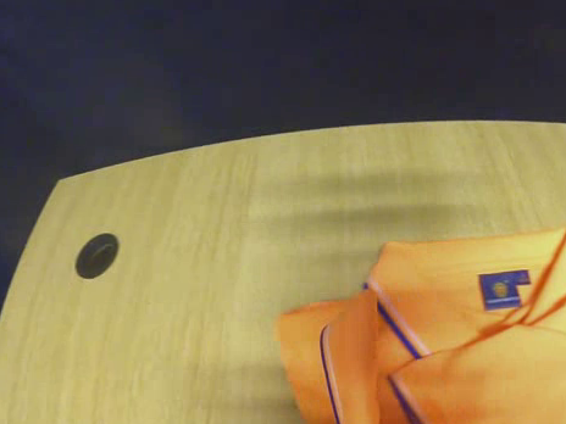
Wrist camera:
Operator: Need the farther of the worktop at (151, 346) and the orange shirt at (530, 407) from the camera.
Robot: The worktop
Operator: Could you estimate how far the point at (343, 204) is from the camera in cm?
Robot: 32.1cm
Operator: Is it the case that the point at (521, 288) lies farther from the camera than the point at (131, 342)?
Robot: No
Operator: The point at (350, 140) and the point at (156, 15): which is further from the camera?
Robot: The point at (350, 140)
